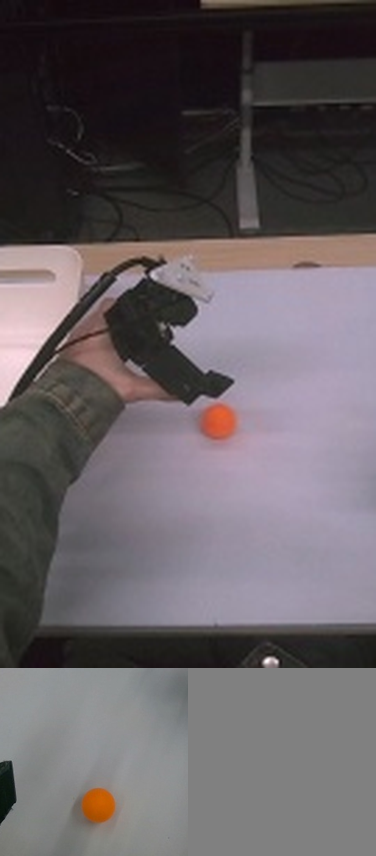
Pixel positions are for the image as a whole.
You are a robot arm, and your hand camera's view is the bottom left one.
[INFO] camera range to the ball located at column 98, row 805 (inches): 8.1
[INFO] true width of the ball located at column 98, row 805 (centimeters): 4.0
